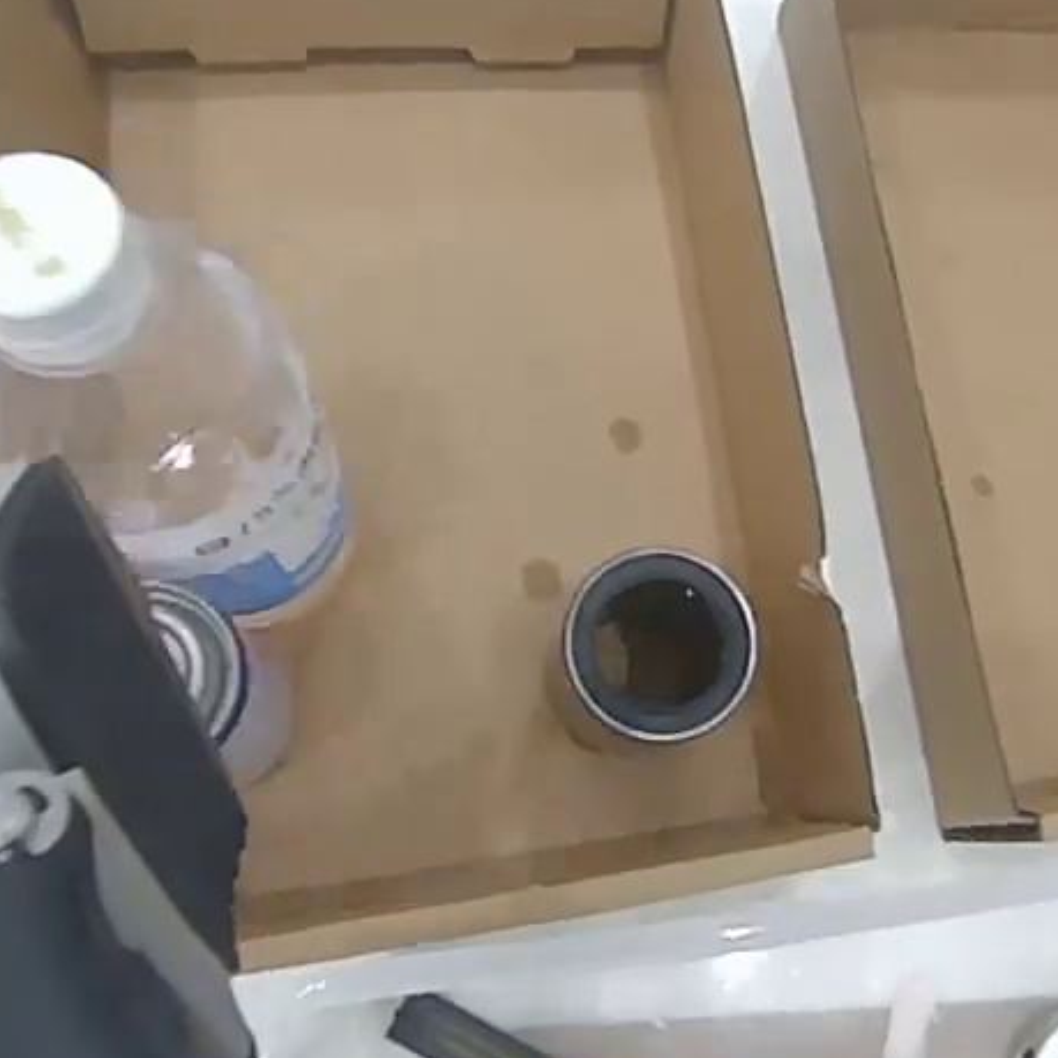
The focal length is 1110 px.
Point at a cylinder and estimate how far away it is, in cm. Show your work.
Position in the image: (660, 632)
Edges: (554, 650), (757, 650)
Size in pixels = 757 - 554 = 203 px
True size: about 5.3 cm
Depth = focal length * true size / size in pixels = 1110 * 5.3 / 203 = 29.0 cm
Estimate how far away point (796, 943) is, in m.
0.336
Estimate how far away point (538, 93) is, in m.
0.407
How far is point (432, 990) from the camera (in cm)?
31.5
